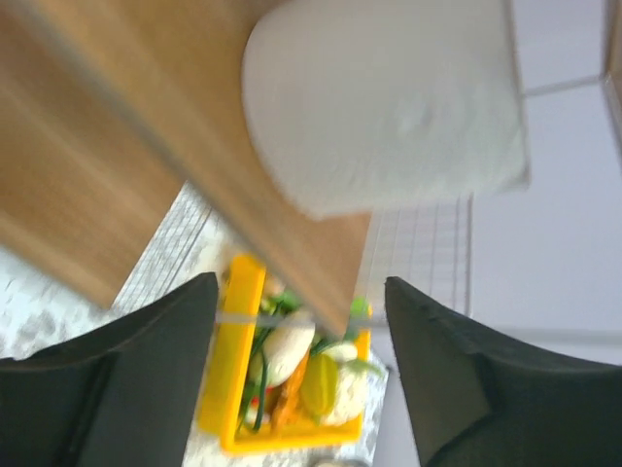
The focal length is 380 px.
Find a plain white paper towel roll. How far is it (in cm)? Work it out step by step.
Location: (383, 104)
Endpoints: (247, 116), (516, 81)
Apparent size = sqrt((516 - 247)^2 + (116 - 81)^2) = 271 px
Real size ≈ 9.9 cm
Distance = focal length * real size / apparent size = 380 * 9.9 / 271 = 13.9 cm
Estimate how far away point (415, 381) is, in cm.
10.9
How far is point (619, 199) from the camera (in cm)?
42.1
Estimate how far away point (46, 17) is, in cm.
9.7
